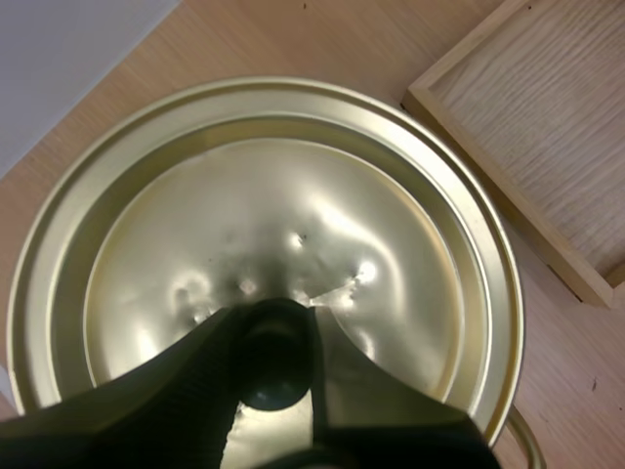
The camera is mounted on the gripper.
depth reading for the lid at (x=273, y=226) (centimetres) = 15.0
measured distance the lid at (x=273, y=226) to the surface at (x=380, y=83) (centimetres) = 13.4
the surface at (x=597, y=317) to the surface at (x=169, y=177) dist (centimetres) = 24.3
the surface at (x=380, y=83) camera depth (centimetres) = 23.3
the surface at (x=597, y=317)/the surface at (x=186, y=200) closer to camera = surface at (x=186, y=200)
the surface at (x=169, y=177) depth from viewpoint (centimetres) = 14.8
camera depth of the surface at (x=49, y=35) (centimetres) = 25.2
